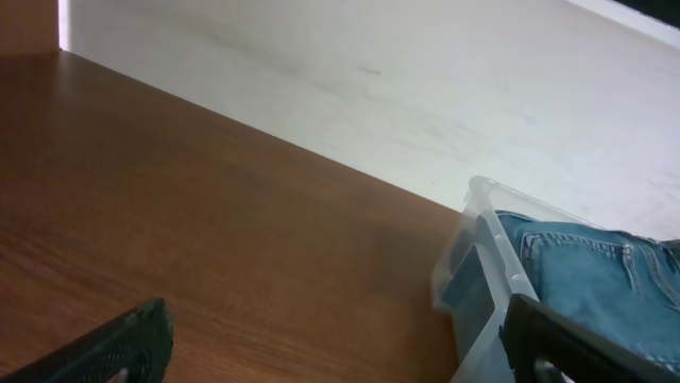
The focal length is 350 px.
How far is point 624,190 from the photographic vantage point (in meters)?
0.597

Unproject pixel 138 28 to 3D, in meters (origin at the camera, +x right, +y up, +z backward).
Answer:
(-0.337, 0.270, -0.562)

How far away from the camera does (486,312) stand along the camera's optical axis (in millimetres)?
325

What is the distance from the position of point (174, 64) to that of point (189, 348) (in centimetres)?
50.0

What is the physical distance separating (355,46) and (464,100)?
0.651 feet

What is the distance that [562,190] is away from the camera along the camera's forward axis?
611mm

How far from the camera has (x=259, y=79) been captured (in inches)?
22.89

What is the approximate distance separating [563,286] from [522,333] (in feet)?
0.803

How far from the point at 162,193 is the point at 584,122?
632mm

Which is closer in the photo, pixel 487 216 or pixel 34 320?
pixel 34 320

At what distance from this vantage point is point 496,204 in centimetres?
39.4

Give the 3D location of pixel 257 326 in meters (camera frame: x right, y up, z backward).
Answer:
(-0.073, -0.113, -0.292)

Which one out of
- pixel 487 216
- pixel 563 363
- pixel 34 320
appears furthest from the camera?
pixel 487 216

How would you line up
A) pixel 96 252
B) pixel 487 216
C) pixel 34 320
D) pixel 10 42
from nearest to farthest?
pixel 34 320, pixel 96 252, pixel 487 216, pixel 10 42

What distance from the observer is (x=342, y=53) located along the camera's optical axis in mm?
551

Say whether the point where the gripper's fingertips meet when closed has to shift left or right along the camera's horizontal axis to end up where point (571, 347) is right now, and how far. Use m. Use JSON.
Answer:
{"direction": "right", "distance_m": 0.046}

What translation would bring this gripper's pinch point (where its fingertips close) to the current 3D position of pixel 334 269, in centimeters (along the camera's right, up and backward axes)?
(-1.0, -5.3, -29.3)

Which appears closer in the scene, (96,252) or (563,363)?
(563,363)

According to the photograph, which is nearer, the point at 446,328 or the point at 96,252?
the point at 96,252

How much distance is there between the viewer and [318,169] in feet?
1.906

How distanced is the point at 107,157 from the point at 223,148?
15.5 centimetres

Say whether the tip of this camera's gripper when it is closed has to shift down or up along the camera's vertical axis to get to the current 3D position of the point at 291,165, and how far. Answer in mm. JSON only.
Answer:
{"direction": "up", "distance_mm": 77}

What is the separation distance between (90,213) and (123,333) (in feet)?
1.031

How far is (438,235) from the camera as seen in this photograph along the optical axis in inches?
21.41

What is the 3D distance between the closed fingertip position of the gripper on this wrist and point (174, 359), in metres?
0.209

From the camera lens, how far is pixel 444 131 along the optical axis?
1.935 ft

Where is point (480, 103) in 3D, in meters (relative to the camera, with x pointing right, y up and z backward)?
(0.225, 0.145, -0.563)
